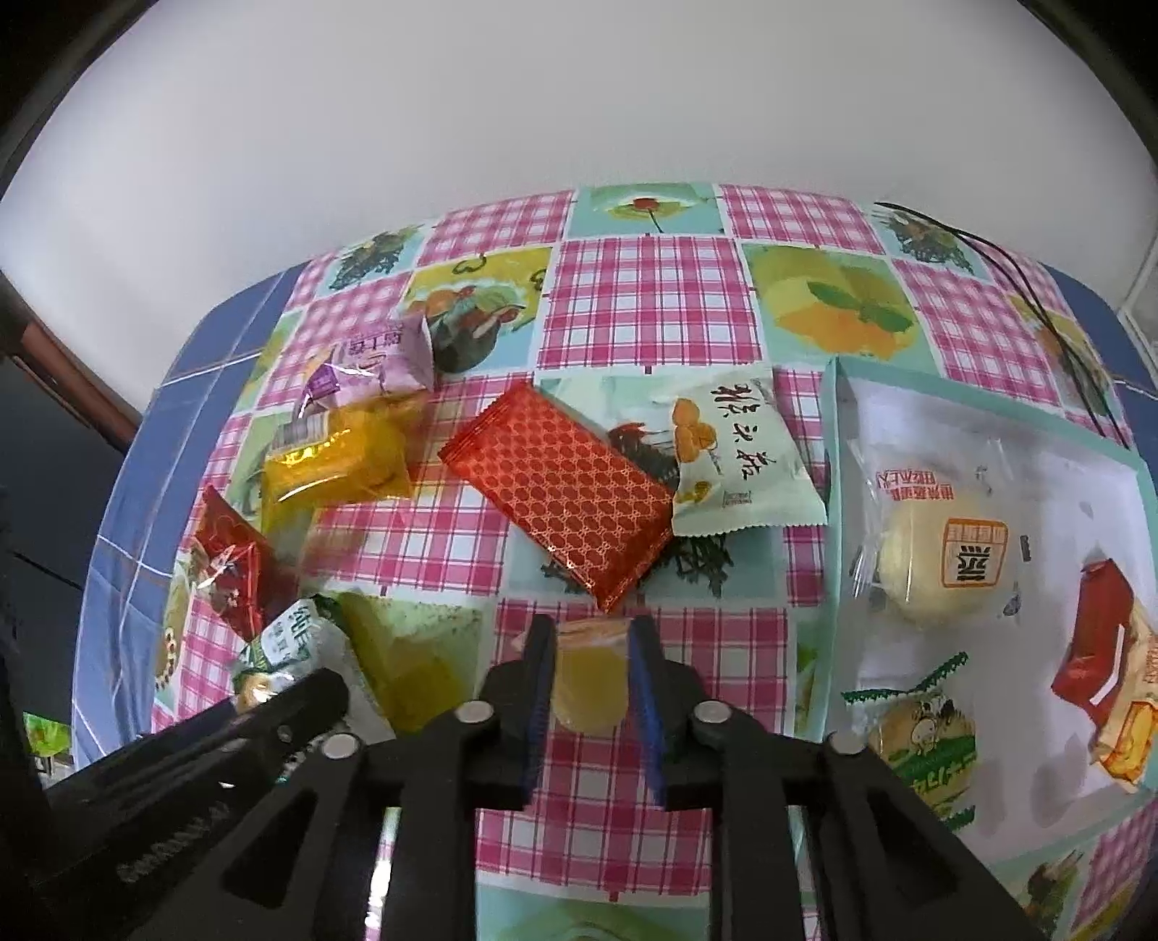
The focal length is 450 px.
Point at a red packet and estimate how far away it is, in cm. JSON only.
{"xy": [556, 481], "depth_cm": 19.4}
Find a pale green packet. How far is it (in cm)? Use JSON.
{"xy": [742, 468], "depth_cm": 17.0}
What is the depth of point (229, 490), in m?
0.252
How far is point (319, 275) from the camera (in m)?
0.338
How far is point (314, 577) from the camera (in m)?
0.208
